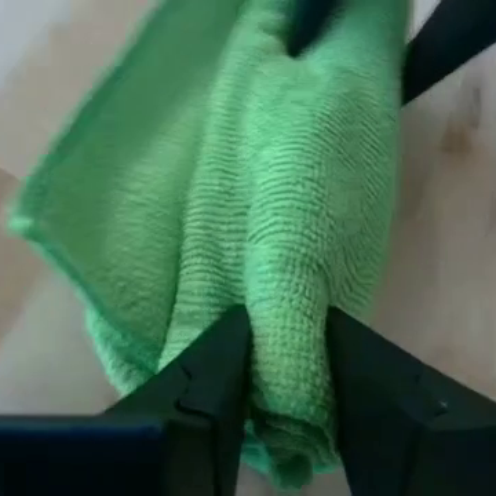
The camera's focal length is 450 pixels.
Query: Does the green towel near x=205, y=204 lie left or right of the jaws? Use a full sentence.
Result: To line up with the green towel near x=205, y=204, the gripper must shift left.
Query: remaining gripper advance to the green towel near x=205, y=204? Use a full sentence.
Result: In the gripper's forward direction, the gap from the tips to the green towel near x=205, y=204 measures 14 mm.
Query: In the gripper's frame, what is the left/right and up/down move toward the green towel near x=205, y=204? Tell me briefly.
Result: Go 21 mm to the left and 28 mm up.
